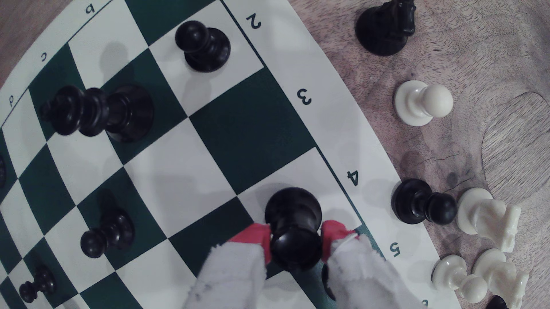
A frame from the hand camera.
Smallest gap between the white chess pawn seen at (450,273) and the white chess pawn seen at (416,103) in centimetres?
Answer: 6.1 cm
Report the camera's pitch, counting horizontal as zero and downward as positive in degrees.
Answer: 85 degrees
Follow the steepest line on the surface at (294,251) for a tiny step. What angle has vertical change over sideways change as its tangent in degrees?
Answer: 7 degrees
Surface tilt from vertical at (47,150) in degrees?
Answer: 90 degrees
